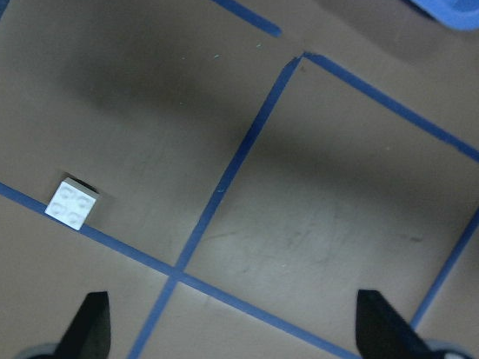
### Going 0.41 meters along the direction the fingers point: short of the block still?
No.

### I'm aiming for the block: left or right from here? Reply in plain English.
Left for the block.

